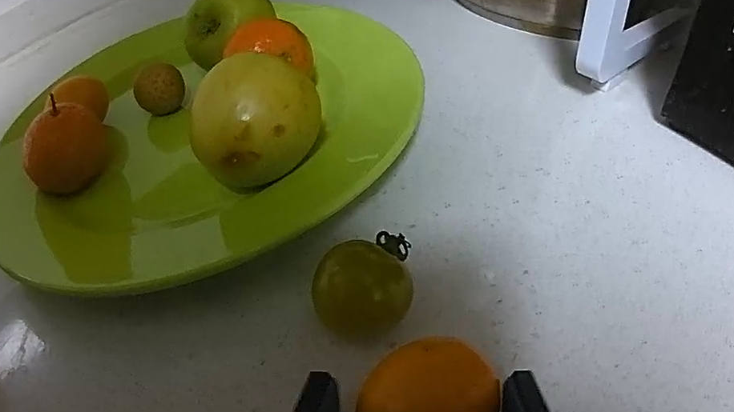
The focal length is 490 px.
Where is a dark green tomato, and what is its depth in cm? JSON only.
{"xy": [361, 291], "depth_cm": 13.1}
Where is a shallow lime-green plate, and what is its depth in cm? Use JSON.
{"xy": [156, 222], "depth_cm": 16.7}
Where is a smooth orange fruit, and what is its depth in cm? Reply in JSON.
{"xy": [428, 402], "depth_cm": 10.4}
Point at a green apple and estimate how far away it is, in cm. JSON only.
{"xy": [223, 9], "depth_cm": 20.5}
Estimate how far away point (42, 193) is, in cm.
16.8
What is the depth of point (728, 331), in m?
0.147
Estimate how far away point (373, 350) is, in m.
0.142
